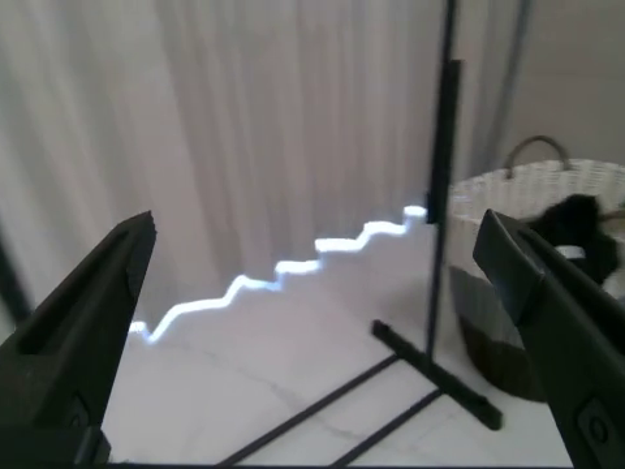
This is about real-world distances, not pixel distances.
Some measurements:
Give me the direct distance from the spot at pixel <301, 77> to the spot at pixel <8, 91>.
approx 0.78 meters
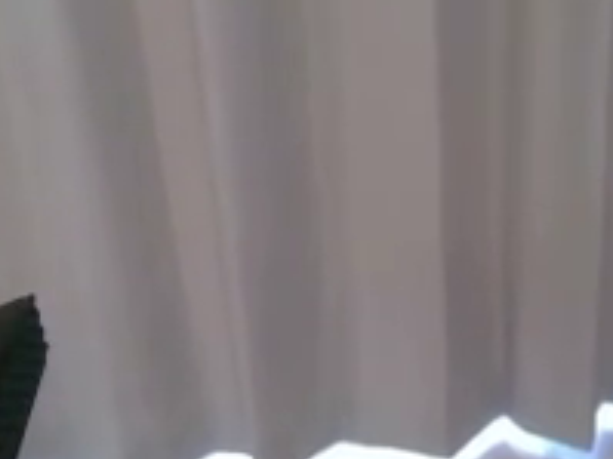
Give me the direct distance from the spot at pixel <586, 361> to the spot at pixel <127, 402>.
approx 0.64 meters
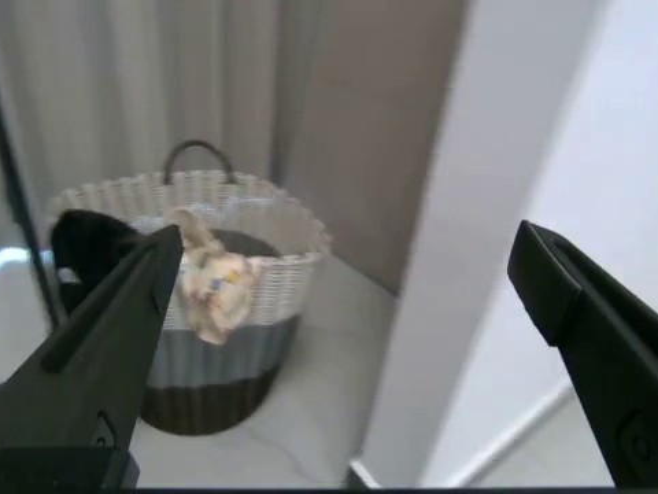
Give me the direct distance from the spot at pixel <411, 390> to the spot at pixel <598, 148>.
approx 0.38 meters
